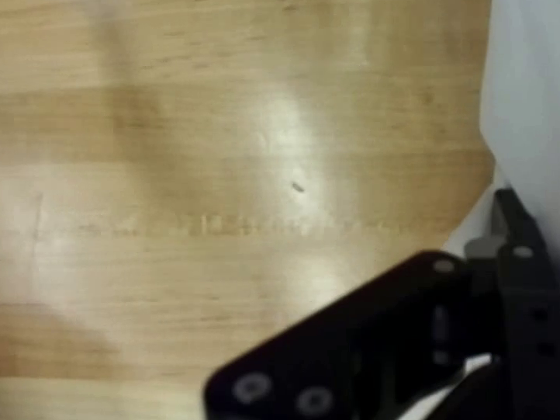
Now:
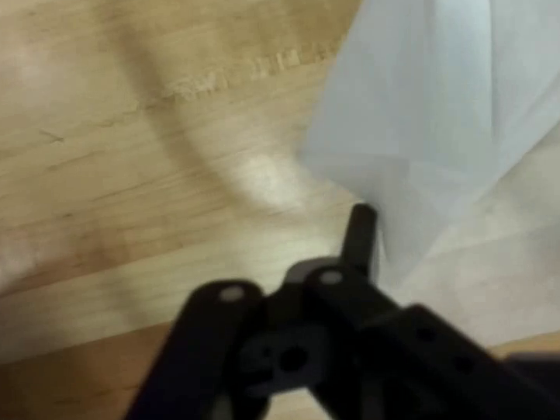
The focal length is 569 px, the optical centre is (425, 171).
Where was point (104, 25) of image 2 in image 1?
[38, 135]
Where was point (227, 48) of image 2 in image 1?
[155, 194]
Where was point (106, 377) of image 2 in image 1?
out of view
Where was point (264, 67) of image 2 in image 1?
[188, 223]
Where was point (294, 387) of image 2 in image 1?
on the gripper
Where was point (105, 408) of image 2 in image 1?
out of view
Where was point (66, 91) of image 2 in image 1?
out of view
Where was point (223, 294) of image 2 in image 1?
on the gripper
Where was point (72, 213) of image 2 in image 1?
out of view
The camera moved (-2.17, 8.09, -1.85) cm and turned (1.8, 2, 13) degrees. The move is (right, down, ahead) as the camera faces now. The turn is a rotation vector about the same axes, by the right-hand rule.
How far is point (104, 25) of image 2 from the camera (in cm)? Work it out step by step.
In image 1: (38, 135)
Lens distortion: small
Without the rotation = (38, 135) rotated by (-1.8, -2, -13) degrees = (12, 245)
Disparity in y = 245 − 25 = 220 px
Pixels from centre = 245 − 171 = 74 px
Depth = (focal length × move down − pixels from centre × move ahead) / disparity = (569 × 8.09 − 74 × (-1.85)) / 220 = (4603.21 − (-136.9)) / 220 = 4740.11 / 220 = 21.5 cm
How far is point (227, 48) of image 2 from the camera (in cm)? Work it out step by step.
In image 1: (155, 194)
Lens distortion: small
Without the rotation = (155, 194) rotated by (-1.8, -2, -13) degrees = (144, 276)
Disparity in y = 276 − 48 = 228 px
Pixels from centre = 276 − 171 = 105 px
Depth = (focal length × move down − pixels from centre × move ahead) / disparity = (569 × 8.09 − 105 × (-1.85)) / 228 = (4603.21 − (-194.25)) / 228 = 4797.46 / 228 = 21.0 cm
